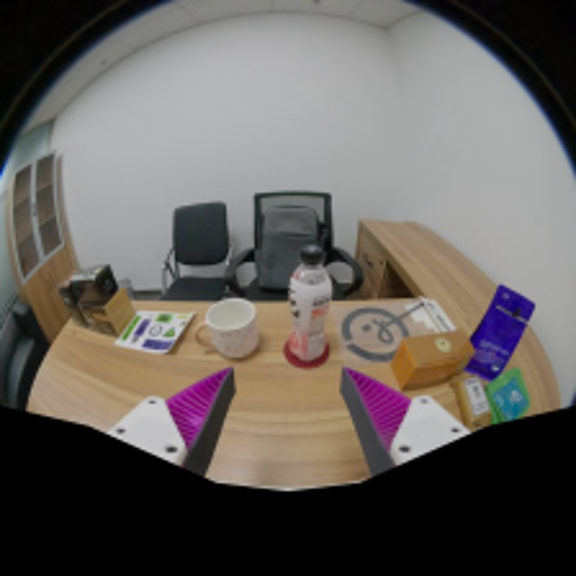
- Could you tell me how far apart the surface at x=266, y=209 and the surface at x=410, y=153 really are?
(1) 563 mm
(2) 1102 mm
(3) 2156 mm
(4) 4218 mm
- 2
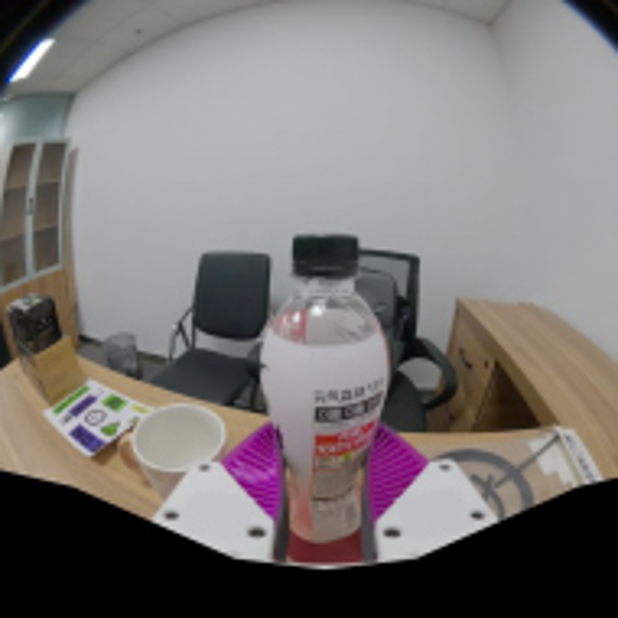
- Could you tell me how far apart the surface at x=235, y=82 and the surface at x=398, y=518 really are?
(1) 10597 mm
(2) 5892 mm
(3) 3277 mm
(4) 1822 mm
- 4
